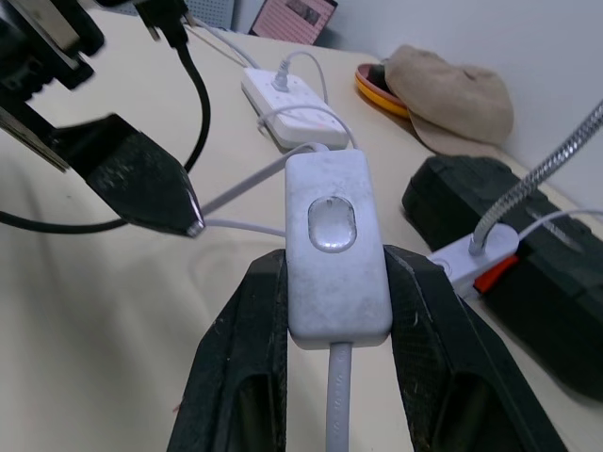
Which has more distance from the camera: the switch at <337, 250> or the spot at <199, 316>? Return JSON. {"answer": "spot at <199, 316>"}
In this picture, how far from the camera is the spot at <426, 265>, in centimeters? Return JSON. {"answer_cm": 8.1}
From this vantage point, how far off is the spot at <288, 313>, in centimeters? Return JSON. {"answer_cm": 8.6}
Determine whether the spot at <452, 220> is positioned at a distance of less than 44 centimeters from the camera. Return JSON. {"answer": true}
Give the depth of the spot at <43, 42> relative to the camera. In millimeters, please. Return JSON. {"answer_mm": 124}
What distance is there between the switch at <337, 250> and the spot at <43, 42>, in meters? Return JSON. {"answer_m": 0.121}
